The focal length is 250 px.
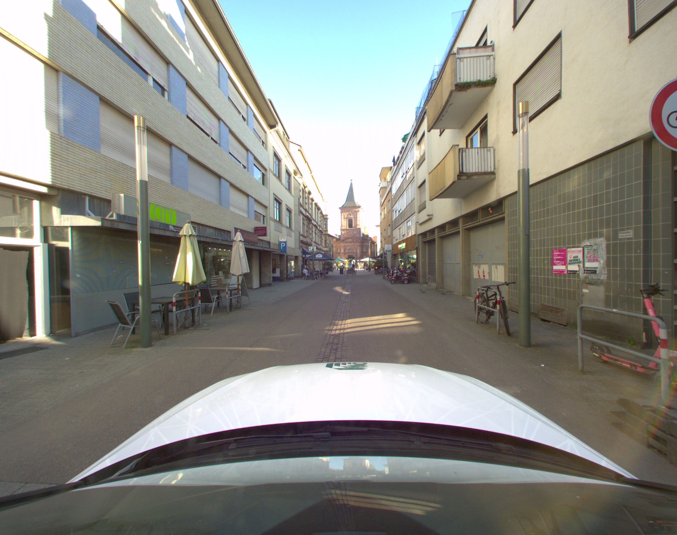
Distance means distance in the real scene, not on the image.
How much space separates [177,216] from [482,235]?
37.4 feet

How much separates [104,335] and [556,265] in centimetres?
1080

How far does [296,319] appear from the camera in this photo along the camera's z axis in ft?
23.9

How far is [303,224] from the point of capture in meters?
33.6

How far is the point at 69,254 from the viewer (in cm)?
574

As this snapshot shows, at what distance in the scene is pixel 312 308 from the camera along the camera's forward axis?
9.11 m

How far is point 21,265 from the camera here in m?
5.38

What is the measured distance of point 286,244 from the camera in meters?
22.0

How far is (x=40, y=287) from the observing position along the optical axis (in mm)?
5476

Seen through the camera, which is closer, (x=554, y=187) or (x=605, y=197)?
(x=605, y=197)

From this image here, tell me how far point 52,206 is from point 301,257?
84.9 ft

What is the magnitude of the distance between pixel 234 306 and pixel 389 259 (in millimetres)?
29829

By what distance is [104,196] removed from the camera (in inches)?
253

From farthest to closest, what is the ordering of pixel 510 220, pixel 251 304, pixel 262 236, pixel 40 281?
pixel 262 236 > pixel 251 304 > pixel 510 220 > pixel 40 281

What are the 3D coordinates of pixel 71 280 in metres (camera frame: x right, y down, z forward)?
(-6.01, 0.33, 5.60)

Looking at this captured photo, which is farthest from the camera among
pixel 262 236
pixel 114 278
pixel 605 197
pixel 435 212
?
pixel 262 236

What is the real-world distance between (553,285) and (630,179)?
2736 mm

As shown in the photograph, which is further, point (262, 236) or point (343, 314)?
point (262, 236)

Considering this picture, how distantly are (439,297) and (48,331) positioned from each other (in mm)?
12245

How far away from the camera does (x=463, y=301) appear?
32.9 ft

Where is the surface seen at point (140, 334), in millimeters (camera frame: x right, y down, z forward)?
(-4618, 1542, 5770)

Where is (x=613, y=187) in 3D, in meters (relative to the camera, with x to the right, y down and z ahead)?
(5.19, -1.48, 4.86)
